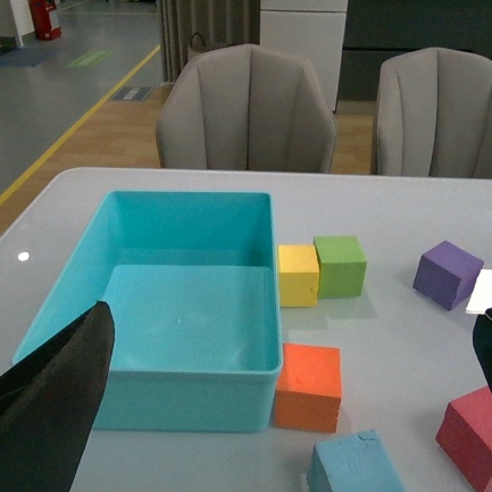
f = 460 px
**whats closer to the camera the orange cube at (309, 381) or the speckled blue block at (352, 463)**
speckled blue block

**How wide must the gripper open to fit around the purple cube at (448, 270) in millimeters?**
80

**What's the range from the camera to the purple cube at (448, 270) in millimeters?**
577

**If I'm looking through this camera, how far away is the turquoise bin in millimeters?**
680

